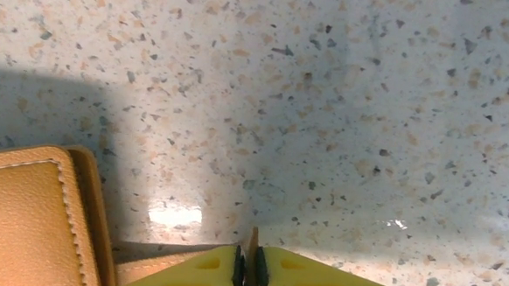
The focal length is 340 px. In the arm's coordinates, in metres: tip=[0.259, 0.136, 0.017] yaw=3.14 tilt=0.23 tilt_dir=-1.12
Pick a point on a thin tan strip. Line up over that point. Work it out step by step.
Thin tan strip: pixel (173, 256)
Spot straight below the gripper: (252, 249)
Offset right in the picture ≈ -0.026 m
Offset up in the picture ≈ -0.007 m
Picture right, in the arm's axes = (cos(yaw), sin(yaw)) = (cos(3.14), sin(3.14)) = (-1.000, 0.002)
Picture up, in the arm's axes = (-sin(yaw), cos(yaw)) = (-0.002, -1.000)
Move = offset right × picture right + offset up × picture up = -0.026 × (-1.000, 0.002) + (-0.007) × (-0.002, -1.000) = (0.026, 0.007) m
Target = tip + move = (0.259, 0.136) + (0.026, 0.007) = (0.285, 0.143) m
Distance to move = √(0.026² + 0.007²) = 0.027 m
Lined up before the move (within 0.02 m)? 0.027 ≥ 0.02, so no
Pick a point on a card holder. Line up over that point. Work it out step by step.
Card holder: pixel (24, 238)
Spot straight below the gripper: (252, 249)
Offset right in the picture ≈ -0.066 m
Offset up in the picture ≈ 0.004 m
Picture right, in the arm's axes = (cos(yaw), sin(yaw)) = (cos(3.14), sin(3.14)) = (-1.000, 0.002)
Picture up, in the arm's axes = (-sin(yaw), cos(yaw)) = (-0.002, -1.000)
Move = offset right × picture right + offset up × picture up = -0.066 × (-1.000, 0.002) + 0.004 × (-0.002, -1.000) = (0.066, -0.004) m
Target = tip + move = (0.259, 0.136) + (0.066, -0.004) = (0.325, 0.132) m
Distance to move = √(0.066² + (-0.004)²) = 0.066 m
Lined up before the move (within 0.02 m)? 0.066 ≥ 0.02, so no
